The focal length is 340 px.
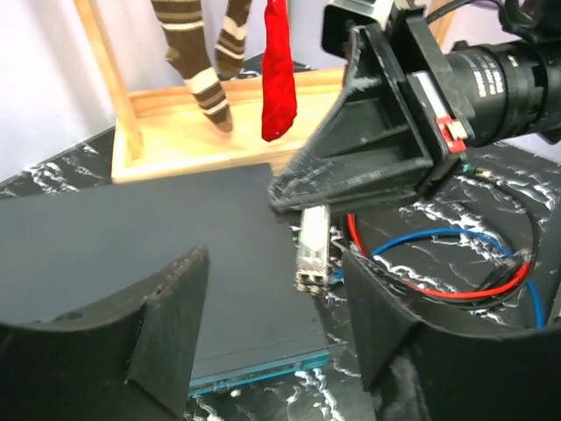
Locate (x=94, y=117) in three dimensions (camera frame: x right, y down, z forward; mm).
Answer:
(-339, -175, 612)

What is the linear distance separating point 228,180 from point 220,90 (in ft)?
0.501

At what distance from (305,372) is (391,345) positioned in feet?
0.993

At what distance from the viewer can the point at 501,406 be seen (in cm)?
5.1

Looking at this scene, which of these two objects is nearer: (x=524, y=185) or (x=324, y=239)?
(x=324, y=239)

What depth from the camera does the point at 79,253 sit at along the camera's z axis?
40.3cm

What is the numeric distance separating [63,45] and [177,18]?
214mm

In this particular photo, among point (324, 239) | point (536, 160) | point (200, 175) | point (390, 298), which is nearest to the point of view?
point (390, 298)

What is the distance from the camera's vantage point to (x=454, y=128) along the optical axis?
6.21 inches

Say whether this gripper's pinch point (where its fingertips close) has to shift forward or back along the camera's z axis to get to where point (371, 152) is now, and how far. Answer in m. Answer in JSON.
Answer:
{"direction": "forward", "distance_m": 0.030}

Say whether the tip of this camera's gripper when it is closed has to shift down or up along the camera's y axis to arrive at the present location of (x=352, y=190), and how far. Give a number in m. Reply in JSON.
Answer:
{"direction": "up", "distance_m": 0.031}

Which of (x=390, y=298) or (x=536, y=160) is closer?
(x=390, y=298)

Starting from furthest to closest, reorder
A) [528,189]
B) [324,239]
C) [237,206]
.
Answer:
[528,189] > [237,206] > [324,239]

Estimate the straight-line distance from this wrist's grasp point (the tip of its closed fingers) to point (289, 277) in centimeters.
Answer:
24.2

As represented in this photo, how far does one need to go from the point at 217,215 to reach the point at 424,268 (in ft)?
0.916

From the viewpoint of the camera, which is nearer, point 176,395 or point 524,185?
point 176,395

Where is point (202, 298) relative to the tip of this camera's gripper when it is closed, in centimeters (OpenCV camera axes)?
(-2.9, 1.4, -1.6)

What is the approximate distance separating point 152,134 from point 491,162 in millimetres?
602

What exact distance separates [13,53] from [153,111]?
22.0 centimetres

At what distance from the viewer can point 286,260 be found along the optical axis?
40.0cm

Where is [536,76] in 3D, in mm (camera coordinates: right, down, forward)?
(138, -74, 184)

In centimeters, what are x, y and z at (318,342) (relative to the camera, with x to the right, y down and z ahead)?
(3.6, 12.7, 33.7)

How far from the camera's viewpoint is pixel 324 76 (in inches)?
27.51

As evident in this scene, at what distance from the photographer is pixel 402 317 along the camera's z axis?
80 mm

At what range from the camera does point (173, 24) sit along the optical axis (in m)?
0.449

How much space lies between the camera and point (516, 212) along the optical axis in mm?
516

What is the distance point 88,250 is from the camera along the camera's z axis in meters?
0.405
